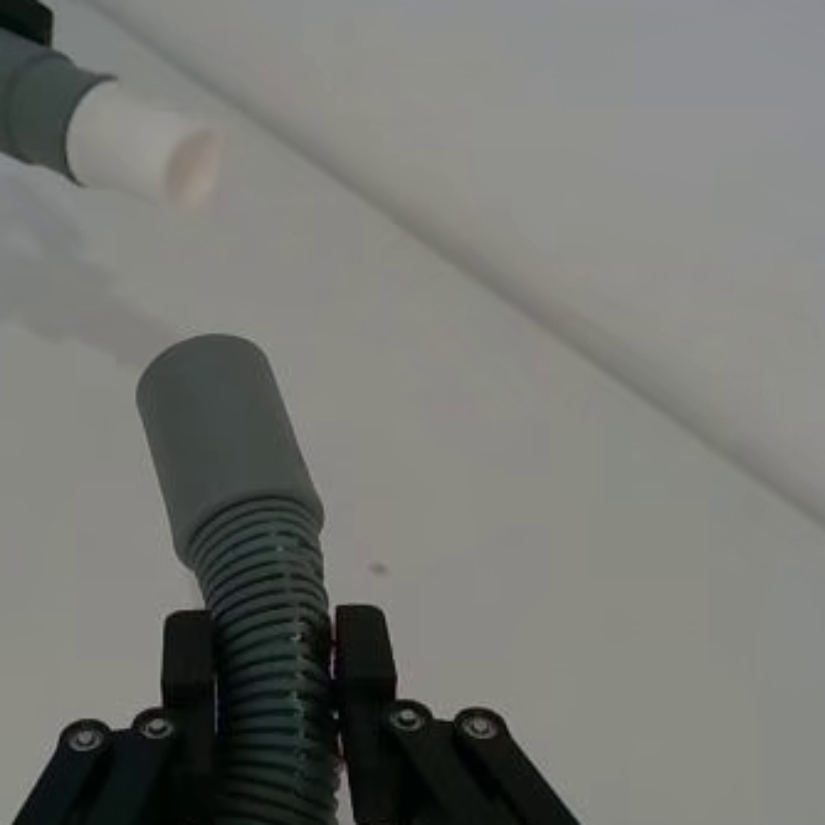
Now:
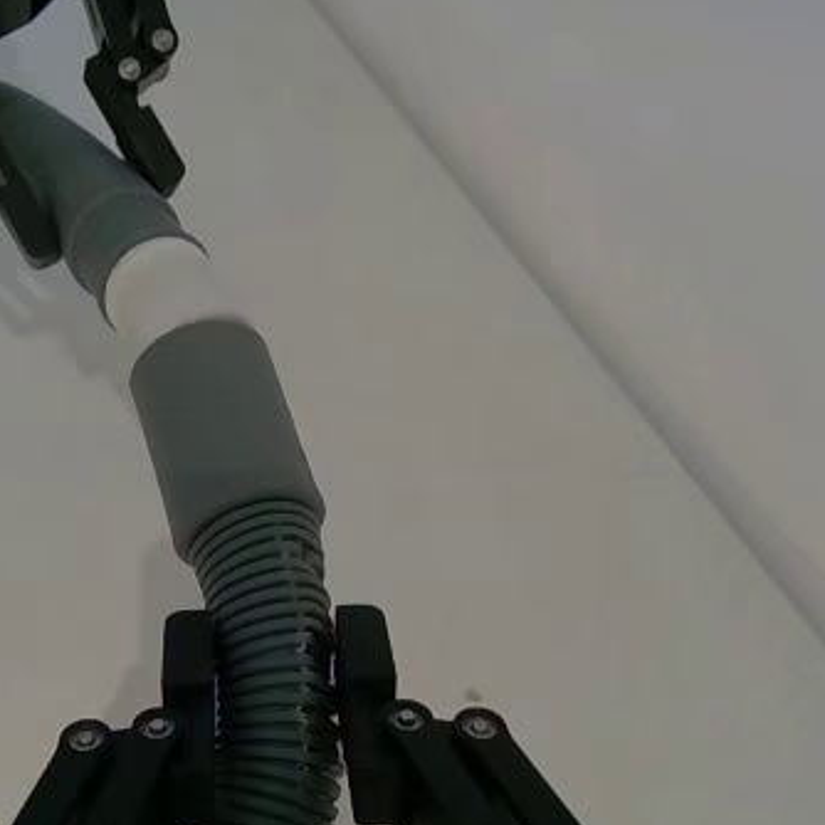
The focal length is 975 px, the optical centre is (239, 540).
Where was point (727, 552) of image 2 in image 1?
[564, 394]
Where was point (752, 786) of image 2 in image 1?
[633, 590]
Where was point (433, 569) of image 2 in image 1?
hidden
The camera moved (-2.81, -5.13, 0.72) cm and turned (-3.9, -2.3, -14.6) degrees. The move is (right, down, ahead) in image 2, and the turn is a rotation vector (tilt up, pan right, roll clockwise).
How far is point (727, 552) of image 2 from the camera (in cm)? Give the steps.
In image 1: (564, 394)
Lens distortion: small
Without the rotation = (564, 394) rotated by (3.9, 2.3, 14.6) degrees = (647, 418)
Parallax in y = 418 - 552 = -134 px
Pixels from centre = 418 - 540 = -122 px
Depth = (focal length · move down - pixels from centre · move ahead) / parallax = (975 · (-5.13) - (-122) · 0.72) / (-134) = (-5001.75 - (-87.84)) / (-134) = -4913.91 / (-134) = 36.7 cm
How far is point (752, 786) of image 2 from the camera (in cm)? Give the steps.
In image 1: (633, 590)
Lens distortion: small
Without the rotation = (633, 590) rotated by (3.9, 2.3, 14.6) degrees = (660, 628)
Parallax in y = 628 - 786 = -158 px
Pixels from centre = 628 - 540 = 88 px
Depth = (focal length · move down - pixels from centre · move ahead) / parallax = (975 · (-5.13) - 88 · 0.72) / (-158) = (-5001.75 - 63.36) / (-158) = -5065.11 / (-158) = 32.1 cm
